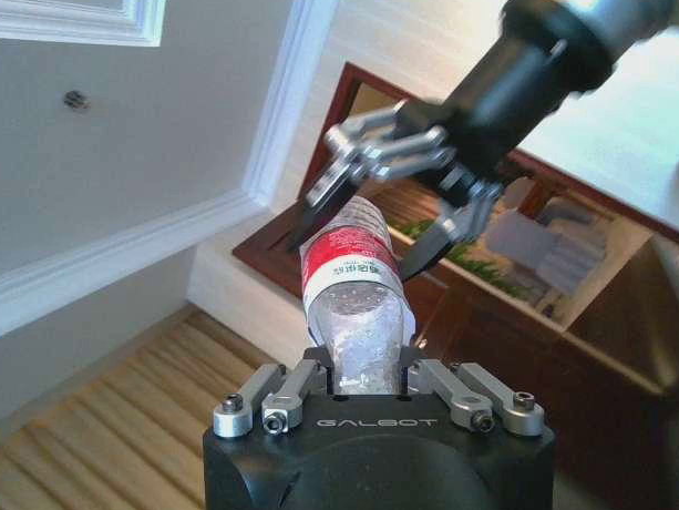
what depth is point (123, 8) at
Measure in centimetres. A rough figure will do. about 148 centimetres
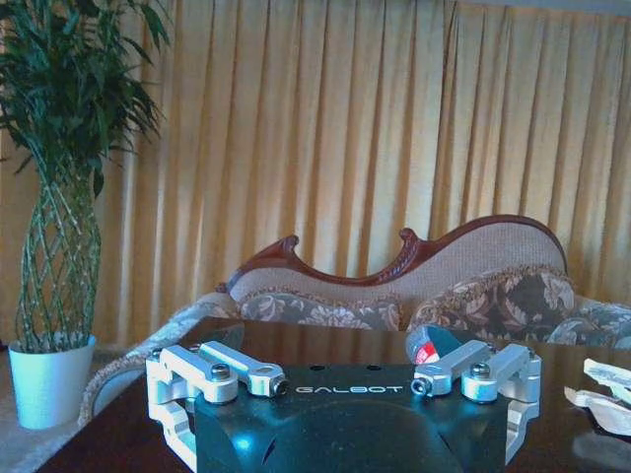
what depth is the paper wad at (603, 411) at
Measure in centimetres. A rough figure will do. about 44 centimetres
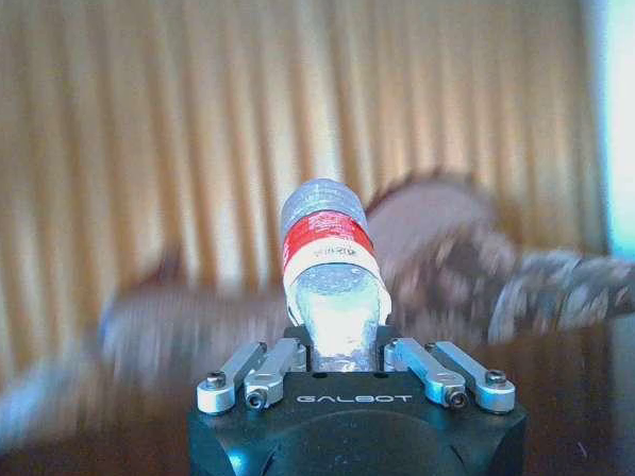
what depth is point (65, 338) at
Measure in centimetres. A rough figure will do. about 176 centimetres
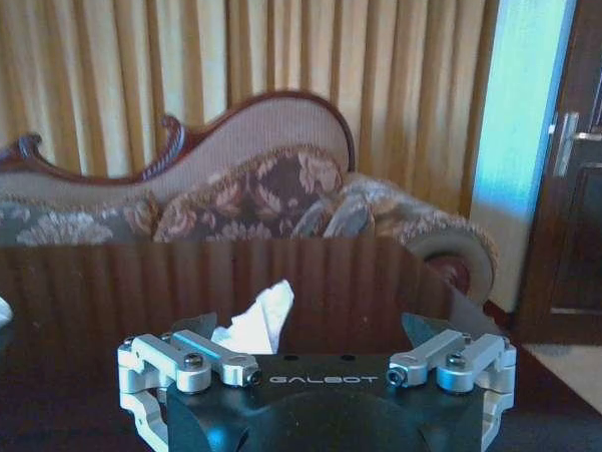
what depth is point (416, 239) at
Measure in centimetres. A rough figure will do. about 100 centimetres
